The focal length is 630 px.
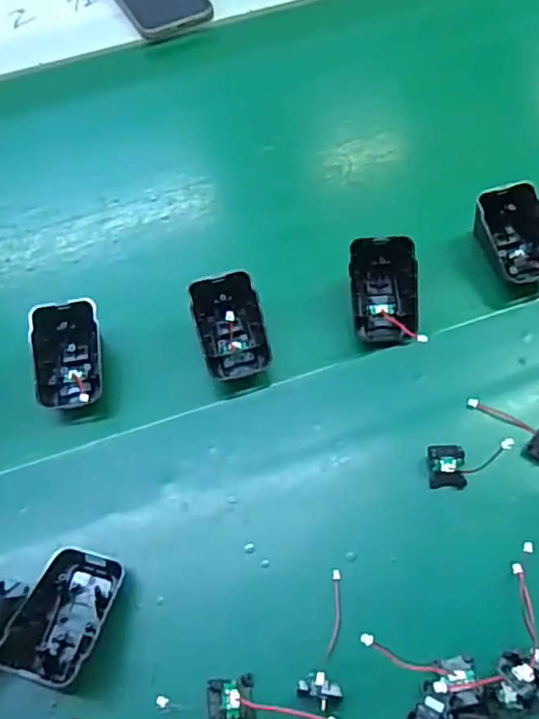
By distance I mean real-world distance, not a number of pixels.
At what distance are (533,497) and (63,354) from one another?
307 millimetres

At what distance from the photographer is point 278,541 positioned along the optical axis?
14.55 inches

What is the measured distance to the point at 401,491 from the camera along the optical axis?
1.251ft

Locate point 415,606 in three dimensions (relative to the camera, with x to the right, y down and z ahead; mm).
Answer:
(81, 136, 353)

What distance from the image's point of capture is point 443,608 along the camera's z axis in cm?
35.2

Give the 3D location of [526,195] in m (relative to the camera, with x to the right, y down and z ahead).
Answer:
(0.180, -0.115, 0.444)

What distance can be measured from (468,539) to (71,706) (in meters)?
0.236

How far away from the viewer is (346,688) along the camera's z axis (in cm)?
33.6

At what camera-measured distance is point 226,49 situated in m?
0.830

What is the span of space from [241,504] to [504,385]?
0.186 meters

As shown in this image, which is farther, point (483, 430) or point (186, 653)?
point (483, 430)

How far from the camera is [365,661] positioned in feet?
1.112

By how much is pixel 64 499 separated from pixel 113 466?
0.116 feet

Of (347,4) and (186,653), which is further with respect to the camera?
(347,4)

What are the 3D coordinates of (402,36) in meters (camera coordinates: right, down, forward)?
(0.189, -0.461, 0.895)

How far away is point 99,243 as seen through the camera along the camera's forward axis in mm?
491

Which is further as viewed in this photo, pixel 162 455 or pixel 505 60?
pixel 505 60

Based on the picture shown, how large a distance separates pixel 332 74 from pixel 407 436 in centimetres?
68.6

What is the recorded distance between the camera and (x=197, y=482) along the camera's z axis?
0.387m

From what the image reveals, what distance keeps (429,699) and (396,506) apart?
100 mm

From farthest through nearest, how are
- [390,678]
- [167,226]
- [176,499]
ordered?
1. [167,226]
2. [176,499]
3. [390,678]

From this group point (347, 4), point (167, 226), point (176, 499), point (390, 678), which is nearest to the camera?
point (390, 678)

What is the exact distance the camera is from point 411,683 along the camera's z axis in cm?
33.3
